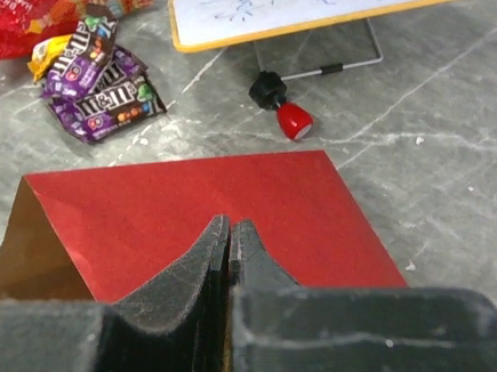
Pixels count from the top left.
Looking at this image, is the purple packet @ (73,75) narrow enough for a gripper whose fingers open to 10 centimetres? Reply YES or NO.
YES
How must the purple packet @ (73,75) translate in the camera frame (left/right, up/down, forward/back) to arrive where the yellow packet @ (48,50) is? Use cm. Roughly is fine.
left: 4 centimetres, up: 3 centimetres and forward: 2 centimetres
